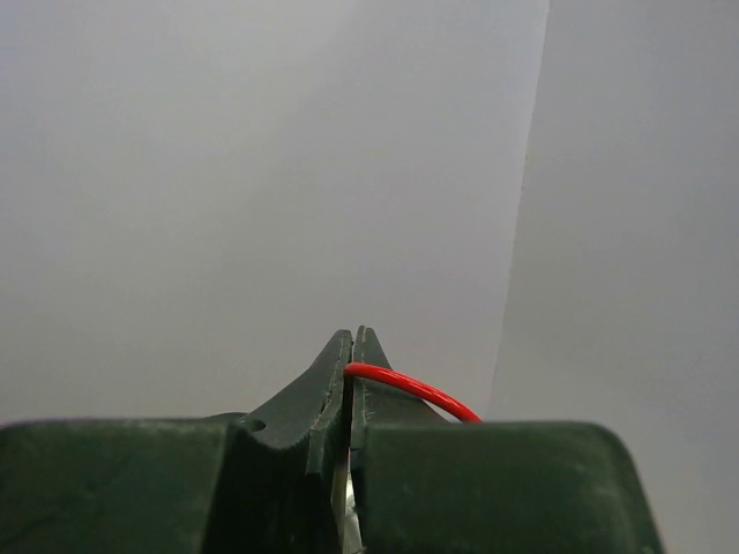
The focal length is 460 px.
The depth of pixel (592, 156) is 64.8 centimeters.
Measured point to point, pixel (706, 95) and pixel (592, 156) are 16.3 centimeters apart.
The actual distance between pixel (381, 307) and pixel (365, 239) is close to 12.2 centimeters.
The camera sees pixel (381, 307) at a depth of 75.7 centimeters.
